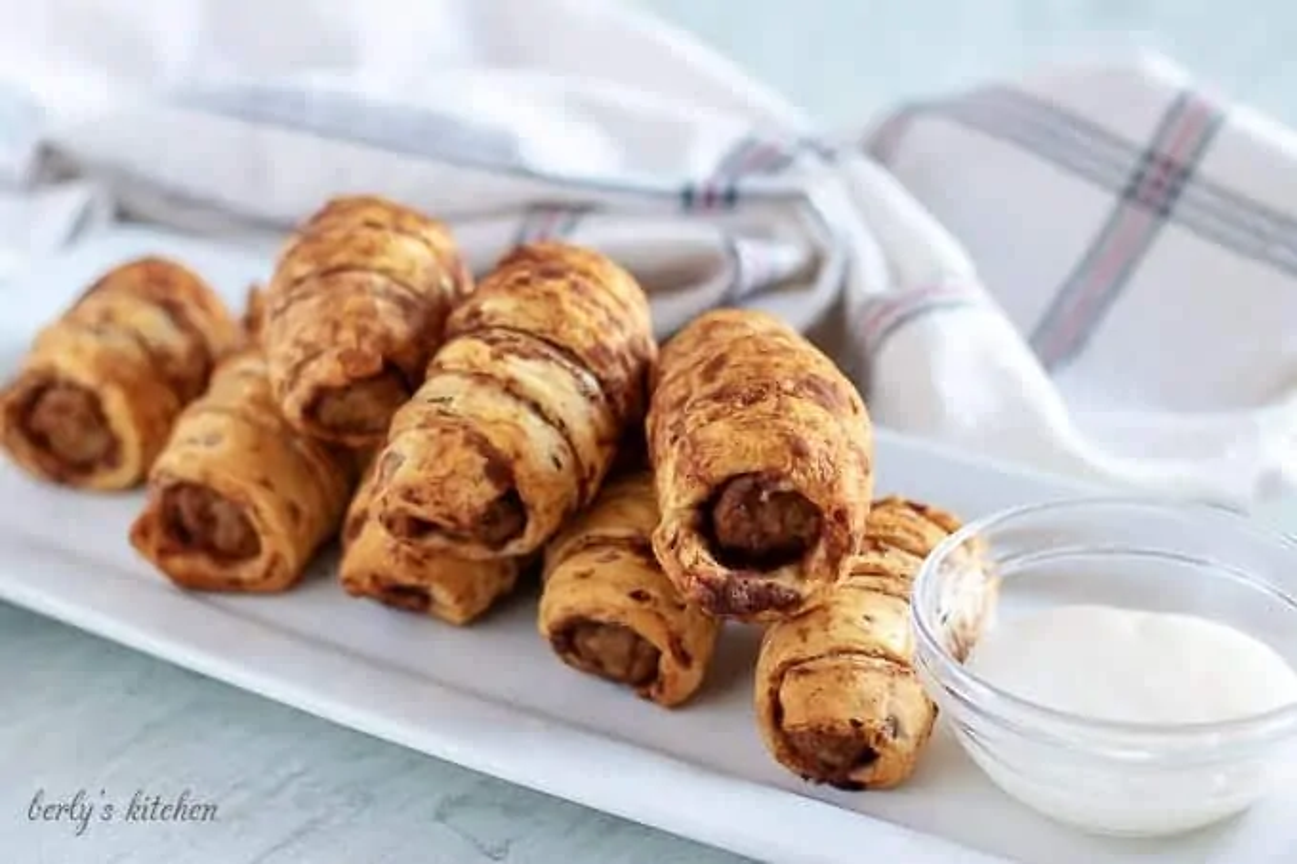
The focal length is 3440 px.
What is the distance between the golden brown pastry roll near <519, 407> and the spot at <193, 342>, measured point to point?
About 13.2 centimetres apart.
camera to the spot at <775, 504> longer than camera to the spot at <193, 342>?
No.
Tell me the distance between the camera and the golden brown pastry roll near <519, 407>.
I'd estimate 65.9 centimetres.
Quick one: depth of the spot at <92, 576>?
It's 70.8 centimetres away.
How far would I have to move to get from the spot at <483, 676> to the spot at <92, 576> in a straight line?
approx 9.0 centimetres
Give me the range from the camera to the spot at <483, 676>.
Close to 67.7 centimetres.
